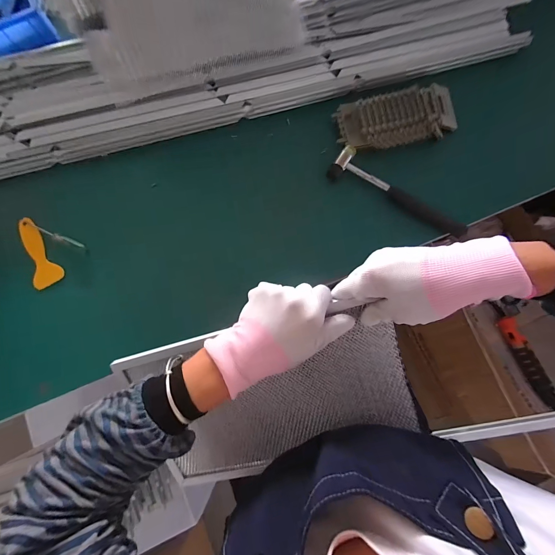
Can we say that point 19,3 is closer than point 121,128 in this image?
No

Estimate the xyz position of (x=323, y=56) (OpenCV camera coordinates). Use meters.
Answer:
(0.082, -0.390, 0.488)

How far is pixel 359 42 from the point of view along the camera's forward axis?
1.642ft

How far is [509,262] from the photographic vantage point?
0.200 metres

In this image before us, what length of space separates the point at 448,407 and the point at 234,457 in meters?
0.807

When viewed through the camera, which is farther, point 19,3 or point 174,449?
point 19,3

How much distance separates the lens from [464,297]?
0.707ft

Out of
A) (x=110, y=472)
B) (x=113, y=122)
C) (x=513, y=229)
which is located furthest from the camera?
(x=513, y=229)

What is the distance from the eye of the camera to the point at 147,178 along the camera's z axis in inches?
21.68

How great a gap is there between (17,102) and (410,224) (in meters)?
0.706

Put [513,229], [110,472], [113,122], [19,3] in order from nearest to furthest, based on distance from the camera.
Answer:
[110,472]
[113,122]
[19,3]
[513,229]

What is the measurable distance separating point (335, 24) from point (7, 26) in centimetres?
58.8

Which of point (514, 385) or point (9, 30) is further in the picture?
point (514, 385)

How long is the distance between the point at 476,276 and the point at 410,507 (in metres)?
0.170

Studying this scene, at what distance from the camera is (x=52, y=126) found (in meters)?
0.467

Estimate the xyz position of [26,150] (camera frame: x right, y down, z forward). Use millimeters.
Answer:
(-430, -217, 473)

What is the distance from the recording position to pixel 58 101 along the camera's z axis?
1.522ft

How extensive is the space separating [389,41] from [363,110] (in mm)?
174

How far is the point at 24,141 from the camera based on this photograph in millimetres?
468

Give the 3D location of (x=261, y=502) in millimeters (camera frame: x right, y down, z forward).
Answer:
(-15, 212, 261)

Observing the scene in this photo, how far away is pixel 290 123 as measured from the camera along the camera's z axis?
50.1 centimetres

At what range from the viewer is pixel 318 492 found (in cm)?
20.6

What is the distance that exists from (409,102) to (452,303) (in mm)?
418
